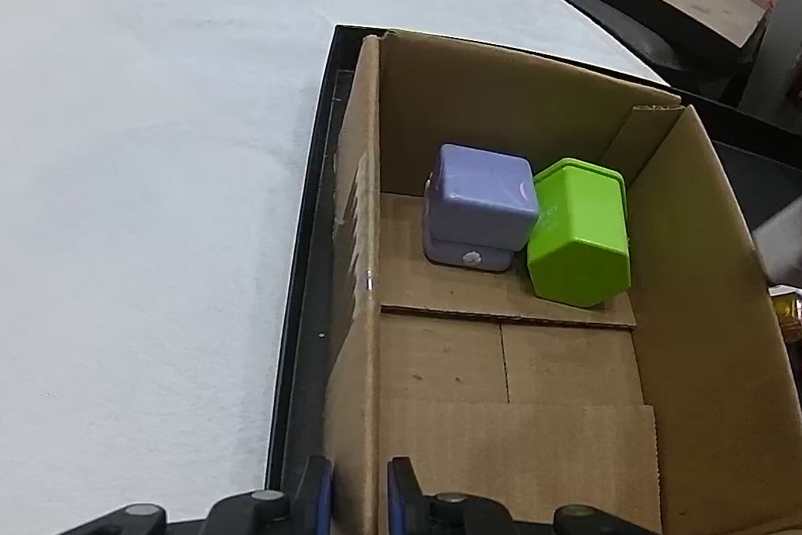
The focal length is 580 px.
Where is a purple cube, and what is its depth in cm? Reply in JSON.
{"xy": [481, 206], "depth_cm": 23.5}
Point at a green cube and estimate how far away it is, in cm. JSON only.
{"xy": [580, 244], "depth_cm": 23.1}
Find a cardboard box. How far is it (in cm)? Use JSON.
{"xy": [652, 405], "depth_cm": 24.1}
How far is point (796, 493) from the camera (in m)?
0.143
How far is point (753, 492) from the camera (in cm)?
16.5
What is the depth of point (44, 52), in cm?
34.4
